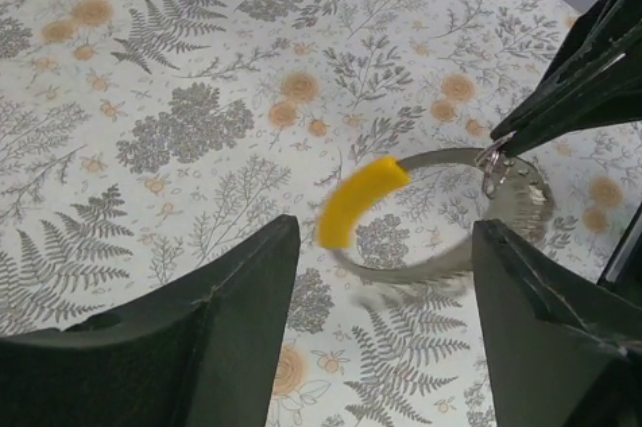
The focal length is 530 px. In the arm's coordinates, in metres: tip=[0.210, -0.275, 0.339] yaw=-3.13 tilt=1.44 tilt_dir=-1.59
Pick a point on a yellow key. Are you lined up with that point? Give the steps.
Yellow key: at (359, 200)
Spot straight below the gripper: (301, 398)
Gap right in the image: about -0.002 m
Gap up in the image: about 0.027 m
Image right, in the arm's axes = (cos(yaw), sin(yaw)) = (cos(-3.13), sin(-3.13)) = (-1.000, -0.012)
Image up, in the arm's axes = (-sin(yaw), cos(yaw)) = (0.012, -1.000)
Move = gap right * image right + gap up * image up = -0.002 * (-1.000, -0.012) + 0.027 * (0.012, -1.000) = (0.002, -0.027) m
Target = tip + move = (0.210, -0.275) + (0.002, -0.027) = (0.212, -0.302) m
Distance to move = sqrt(0.002^2 + (-0.027)^2) = 0.027 m
Lined up (within 0.02 m)? 0.027 >= 0.02, so no
